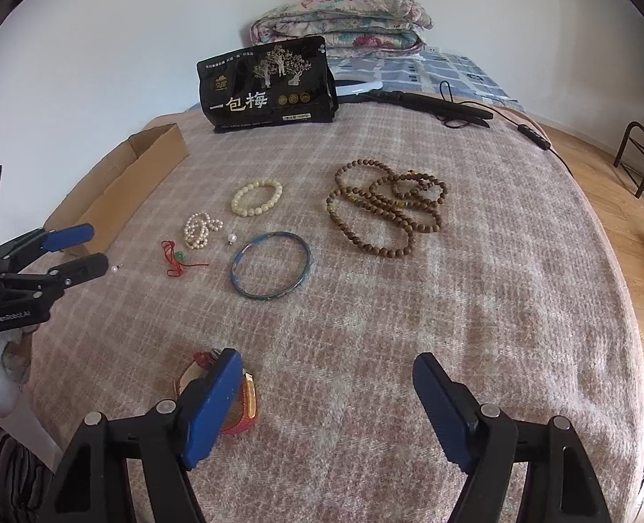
6cm — is the spot at pixel (391, 401) closer than that to the camera?
no
52cm — is the spot at pixel (267, 156) closer than that to the camera?
yes
6.5cm — is the spot at pixel (519, 363) closer than that to the camera?
no
7.3cm — is the spot at pixel (534, 328) closer than that to the camera?
no
6.1cm — is the spot at pixel (396, 509) closer than that to the camera?
no
